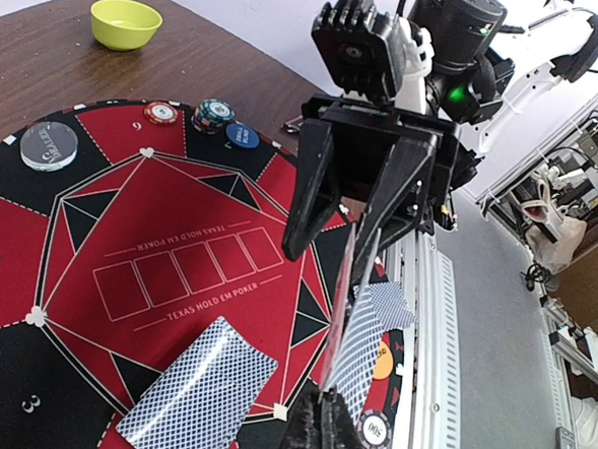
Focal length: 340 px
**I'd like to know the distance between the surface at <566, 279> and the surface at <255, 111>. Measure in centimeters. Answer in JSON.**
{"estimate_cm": 291.5}

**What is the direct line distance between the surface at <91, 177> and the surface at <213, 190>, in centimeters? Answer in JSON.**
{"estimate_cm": 13.1}

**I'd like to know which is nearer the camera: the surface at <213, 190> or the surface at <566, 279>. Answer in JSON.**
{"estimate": "surface at <213, 190>"}

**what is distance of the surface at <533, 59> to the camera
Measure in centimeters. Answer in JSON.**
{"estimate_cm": 26.4}

